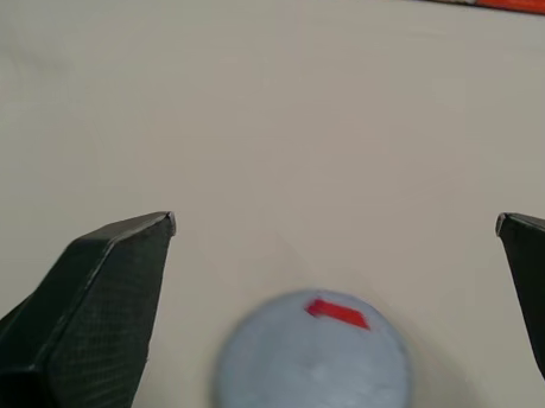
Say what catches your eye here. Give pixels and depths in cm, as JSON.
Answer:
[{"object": "lid", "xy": [314, 387], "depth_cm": 11.5}]

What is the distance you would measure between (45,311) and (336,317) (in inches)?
3.23

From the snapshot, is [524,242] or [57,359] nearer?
[57,359]

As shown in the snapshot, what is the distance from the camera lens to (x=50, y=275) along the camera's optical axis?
0.07 meters

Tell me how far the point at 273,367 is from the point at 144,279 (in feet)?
0.16

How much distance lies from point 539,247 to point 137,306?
7.2 centimetres

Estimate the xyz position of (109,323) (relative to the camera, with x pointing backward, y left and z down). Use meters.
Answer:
(-0.071, 0.024, 0.018)

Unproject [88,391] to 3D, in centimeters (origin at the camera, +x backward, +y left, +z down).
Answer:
(-6.5, 2.5, 2.6)

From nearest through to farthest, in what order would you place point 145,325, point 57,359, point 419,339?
point 57,359
point 145,325
point 419,339

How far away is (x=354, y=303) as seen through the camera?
131 mm

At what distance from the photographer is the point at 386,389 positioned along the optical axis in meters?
0.11

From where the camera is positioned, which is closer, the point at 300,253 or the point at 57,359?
the point at 57,359

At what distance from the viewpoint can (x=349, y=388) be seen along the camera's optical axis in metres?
0.11

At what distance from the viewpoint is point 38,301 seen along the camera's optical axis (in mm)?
64

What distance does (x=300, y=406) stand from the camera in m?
0.11

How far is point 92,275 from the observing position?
6.7cm

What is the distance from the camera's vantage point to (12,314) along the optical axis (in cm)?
6.4

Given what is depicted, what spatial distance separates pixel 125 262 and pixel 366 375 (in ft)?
0.23
